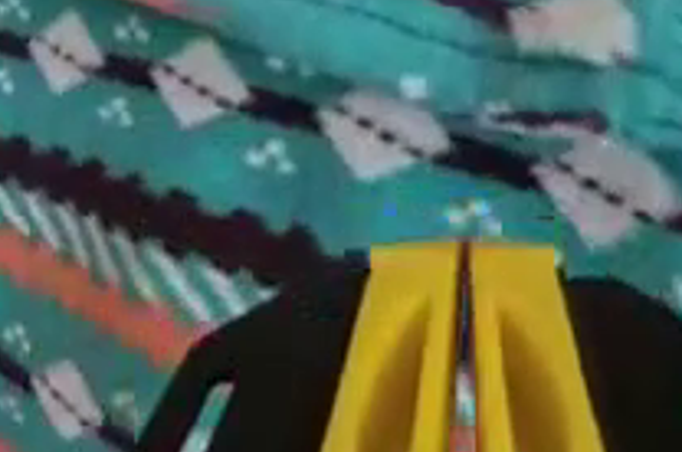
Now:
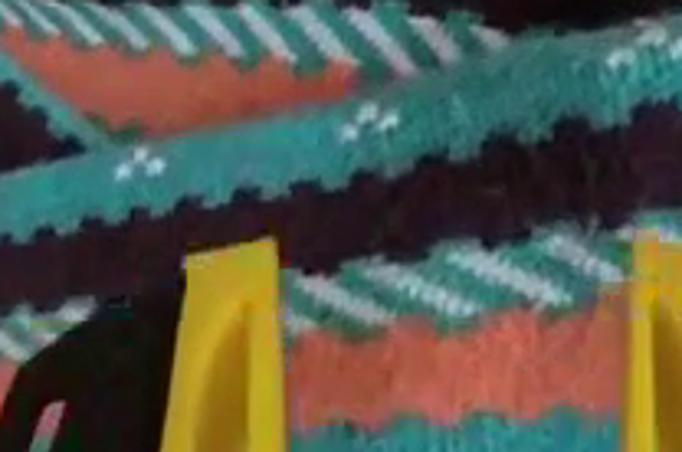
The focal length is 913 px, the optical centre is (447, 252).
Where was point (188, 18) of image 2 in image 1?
out of view
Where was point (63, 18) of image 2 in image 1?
out of view
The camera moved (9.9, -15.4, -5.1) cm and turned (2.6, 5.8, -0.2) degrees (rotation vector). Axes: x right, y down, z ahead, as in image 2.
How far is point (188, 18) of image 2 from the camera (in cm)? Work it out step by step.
In image 1: out of view, so can't triangulate
Depth ≈ 30.2 cm
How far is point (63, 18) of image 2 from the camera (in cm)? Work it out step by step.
In image 1: out of view, so can't triangulate
Depth ≈ 31.9 cm
